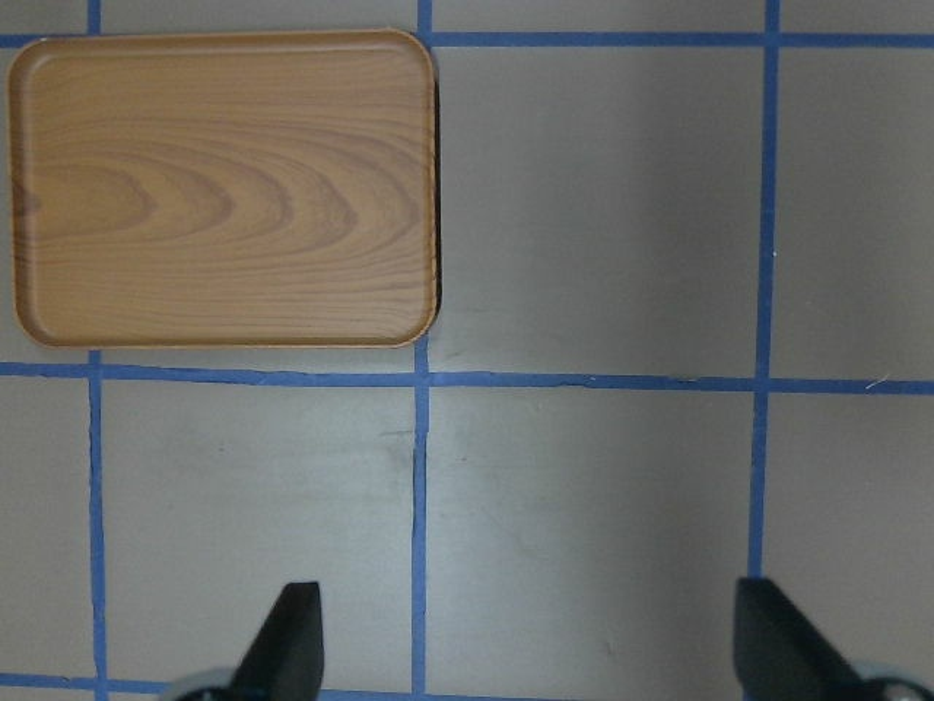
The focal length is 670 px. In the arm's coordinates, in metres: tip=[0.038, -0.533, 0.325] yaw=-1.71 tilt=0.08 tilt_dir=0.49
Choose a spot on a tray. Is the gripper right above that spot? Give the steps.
Tray: pixel (222, 189)
Spot straight below the gripper: (511, 414)
Offset right in the picture ≈ -0.206 m
Offset up in the picture ≈ 0.165 m
Picture right, in the arm's axes = (cos(yaw), sin(yaw)) = (cos(-1.71), sin(-1.71)) = (-0.139, -0.990)
Picture up, in the arm's axes = (-sin(yaw), cos(yaw)) = (0.990, -0.139)
Move = offset right · picture right + offset up · picture up = -0.206 · (-0.139, -0.990) + 0.165 · (0.990, -0.139) = (0.192, 0.181) m
New position = tip + move = (0.038, -0.533) + (0.192, 0.181) = (0.230, -0.352) m
Length of the move = √(0.192² + 0.181²) = 0.264 m
Lined up (within 0.02 m)? 0.264 ≥ 0.02, so no
